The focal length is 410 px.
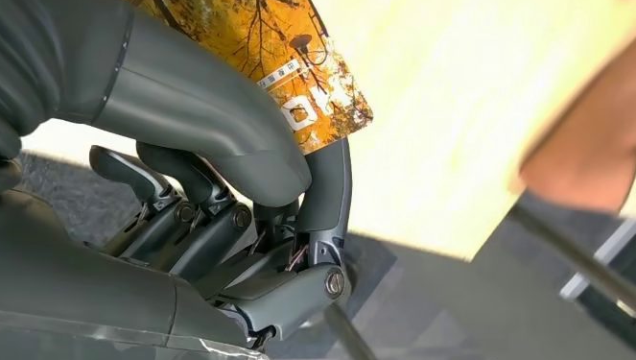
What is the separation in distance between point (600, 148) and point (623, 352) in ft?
1.835

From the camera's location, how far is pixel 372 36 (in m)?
0.263

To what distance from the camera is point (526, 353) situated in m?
0.799

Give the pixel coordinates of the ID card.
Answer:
[283, 55]

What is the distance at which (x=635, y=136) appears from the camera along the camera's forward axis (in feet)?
1.167

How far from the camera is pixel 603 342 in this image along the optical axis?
2.409 ft

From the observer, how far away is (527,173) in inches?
15.85

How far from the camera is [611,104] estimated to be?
37.2 centimetres

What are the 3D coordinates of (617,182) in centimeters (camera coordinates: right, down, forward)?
(24.9, 0.3, 34.9)

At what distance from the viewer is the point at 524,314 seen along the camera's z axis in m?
0.838

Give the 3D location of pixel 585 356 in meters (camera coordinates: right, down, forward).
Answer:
(0.483, 0.319, 0.739)

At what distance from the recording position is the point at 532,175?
395mm
